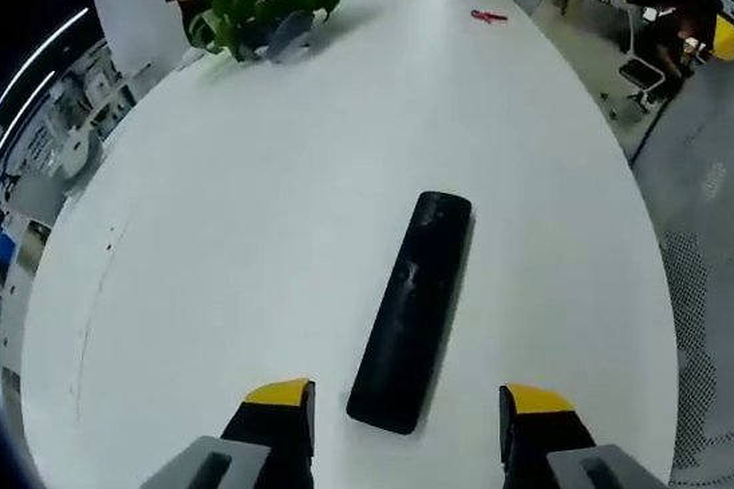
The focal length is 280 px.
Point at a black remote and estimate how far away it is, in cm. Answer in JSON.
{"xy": [397, 369], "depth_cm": 14.4}
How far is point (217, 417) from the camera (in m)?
0.133
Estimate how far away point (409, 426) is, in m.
0.130
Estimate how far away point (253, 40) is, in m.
0.387
